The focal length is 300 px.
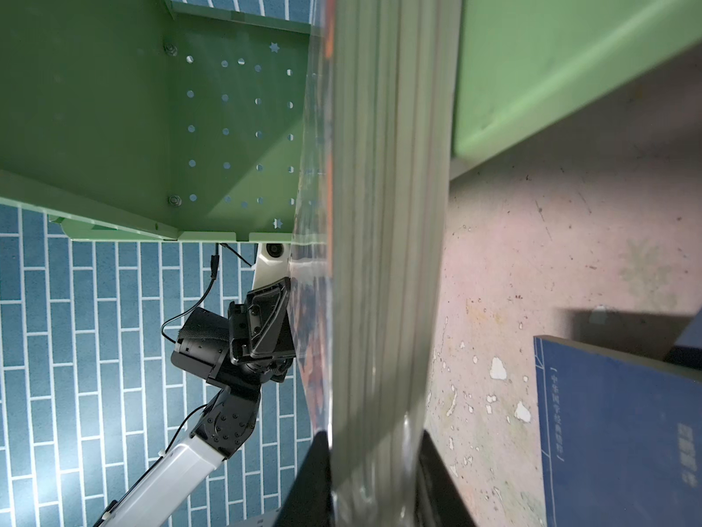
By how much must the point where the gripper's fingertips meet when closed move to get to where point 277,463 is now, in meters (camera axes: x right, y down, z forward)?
(-0.185, 0.412, 0.639)

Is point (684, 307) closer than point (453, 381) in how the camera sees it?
Yes

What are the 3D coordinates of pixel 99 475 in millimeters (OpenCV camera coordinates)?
(-547, 433, 666)

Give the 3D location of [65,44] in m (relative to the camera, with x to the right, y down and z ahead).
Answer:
(-0.144, -0.104, 0.166)

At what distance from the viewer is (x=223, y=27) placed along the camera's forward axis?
297 mm

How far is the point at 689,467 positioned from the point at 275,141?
33.8 centimetres

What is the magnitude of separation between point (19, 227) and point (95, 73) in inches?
26.97

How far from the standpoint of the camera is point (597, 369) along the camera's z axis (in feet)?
0.436

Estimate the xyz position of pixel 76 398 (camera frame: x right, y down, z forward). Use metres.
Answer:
(-0.580, 0.268, 0.657)

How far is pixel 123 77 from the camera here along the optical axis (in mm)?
217

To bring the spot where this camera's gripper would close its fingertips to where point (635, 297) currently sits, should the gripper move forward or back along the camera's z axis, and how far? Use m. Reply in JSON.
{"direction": "forward", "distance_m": 0.046}

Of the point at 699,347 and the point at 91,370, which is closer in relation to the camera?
the point at 699,347

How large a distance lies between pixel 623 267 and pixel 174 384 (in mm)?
808

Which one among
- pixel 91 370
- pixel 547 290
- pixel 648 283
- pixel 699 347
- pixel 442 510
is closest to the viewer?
pixel 442 510

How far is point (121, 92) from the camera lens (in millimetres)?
214

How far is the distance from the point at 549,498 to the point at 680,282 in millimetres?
135

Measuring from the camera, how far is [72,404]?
2.153ft

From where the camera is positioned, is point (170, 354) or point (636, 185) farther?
point (170, 354)

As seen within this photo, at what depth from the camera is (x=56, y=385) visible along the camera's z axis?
65.1cm

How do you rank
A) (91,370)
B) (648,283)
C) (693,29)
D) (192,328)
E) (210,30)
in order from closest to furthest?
(693,29)
(648,283)
(210,30)
(192,328)
(91,370)

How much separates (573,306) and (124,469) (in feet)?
2.971

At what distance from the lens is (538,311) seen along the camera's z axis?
198 mm

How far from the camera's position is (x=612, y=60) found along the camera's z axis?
1.62 inches

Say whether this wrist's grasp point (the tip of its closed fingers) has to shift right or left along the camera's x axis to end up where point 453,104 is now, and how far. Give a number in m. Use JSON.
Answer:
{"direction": "right", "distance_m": 0.020}

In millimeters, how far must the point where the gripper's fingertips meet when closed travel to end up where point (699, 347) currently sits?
129

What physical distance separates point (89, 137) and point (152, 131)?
0.089m

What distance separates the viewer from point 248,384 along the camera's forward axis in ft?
1.216
